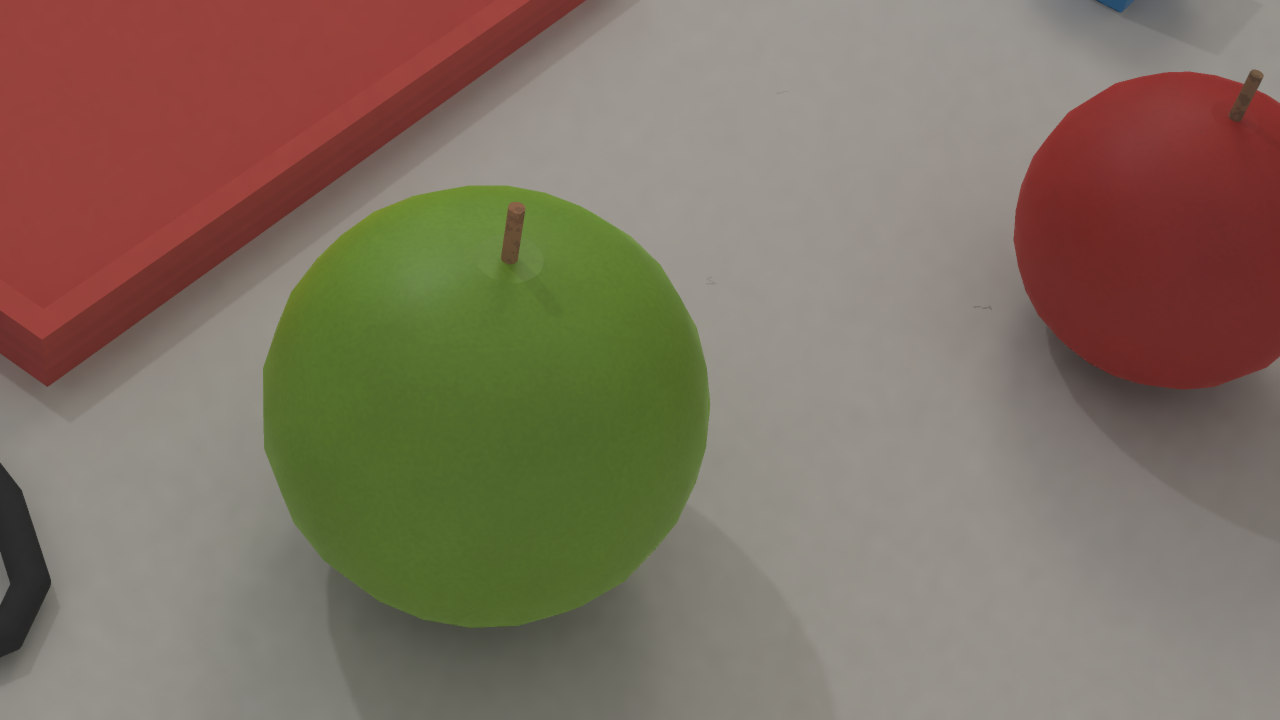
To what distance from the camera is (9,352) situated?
1.064 ft

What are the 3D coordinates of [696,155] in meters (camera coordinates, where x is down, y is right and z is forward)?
(-0.044, 0.012, 0.394)

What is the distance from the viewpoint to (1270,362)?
34.9cm

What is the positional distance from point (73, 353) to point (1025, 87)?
22.8cm

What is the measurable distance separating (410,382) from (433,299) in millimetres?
13

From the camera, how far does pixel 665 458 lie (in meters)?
0.27

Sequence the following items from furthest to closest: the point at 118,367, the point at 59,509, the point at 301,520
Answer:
1. the point at 118,367
2. the point at 59,509
3. the point at 301,520

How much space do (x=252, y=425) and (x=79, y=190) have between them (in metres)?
0.07

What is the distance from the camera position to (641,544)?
0.28 m

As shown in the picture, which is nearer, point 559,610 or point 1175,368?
point 559,610

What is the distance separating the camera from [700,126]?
40.1 centimetres

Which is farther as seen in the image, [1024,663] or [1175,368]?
[1175,368]

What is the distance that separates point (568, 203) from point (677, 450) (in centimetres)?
4.4

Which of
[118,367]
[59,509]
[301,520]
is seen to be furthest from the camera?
[118,367]

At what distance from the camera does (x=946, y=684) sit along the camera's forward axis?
0.31m

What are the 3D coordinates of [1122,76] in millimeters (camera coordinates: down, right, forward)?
(-68, 116, 440)

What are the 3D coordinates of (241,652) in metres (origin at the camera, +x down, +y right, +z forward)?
(0.047, -0.064, 0.293)

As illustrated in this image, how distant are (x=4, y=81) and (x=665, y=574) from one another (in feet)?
0.56

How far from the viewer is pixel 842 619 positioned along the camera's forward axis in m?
0.32

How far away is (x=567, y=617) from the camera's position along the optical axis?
307 mm

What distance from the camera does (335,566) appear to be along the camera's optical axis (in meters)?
0.28

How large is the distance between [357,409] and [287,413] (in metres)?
0.02
